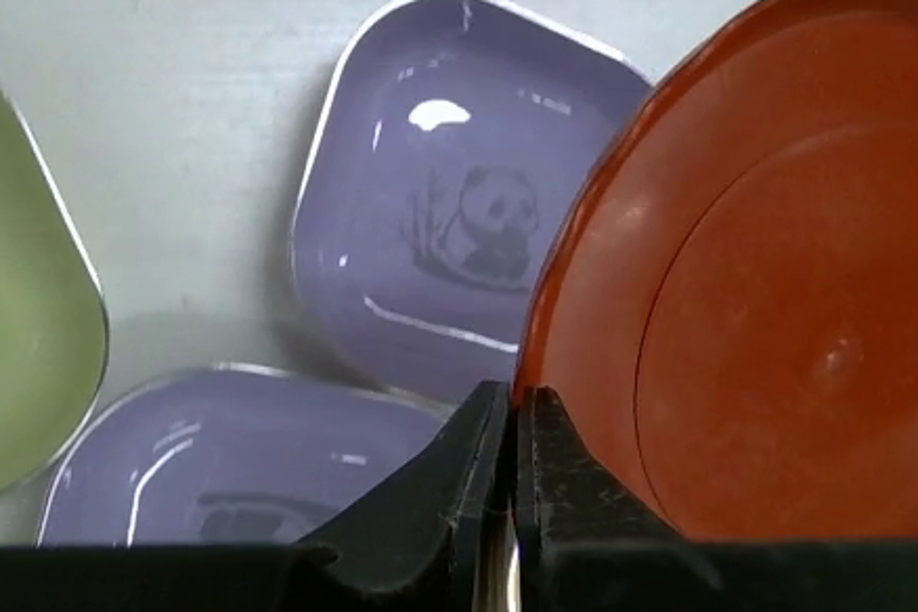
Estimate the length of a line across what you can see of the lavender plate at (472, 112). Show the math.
Real size ≈ 14.1 cm
Opposite edges: (354, 365), (525, 10)
Apparent size = √((525 - 354)² + (365 - 10)²) = 394 px
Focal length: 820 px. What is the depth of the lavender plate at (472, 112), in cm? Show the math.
Distance = focal length · real size / apparent size = 820 · 14.1 / 394 = 29.3 cm
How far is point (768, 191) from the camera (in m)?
0.157
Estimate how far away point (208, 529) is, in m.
0.285
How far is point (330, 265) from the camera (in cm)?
29.4
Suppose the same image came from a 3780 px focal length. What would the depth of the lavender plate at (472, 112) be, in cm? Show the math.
Distance = focal length · real size / apparent size = 3780 · 14.1 / 394 = 135.3 cm
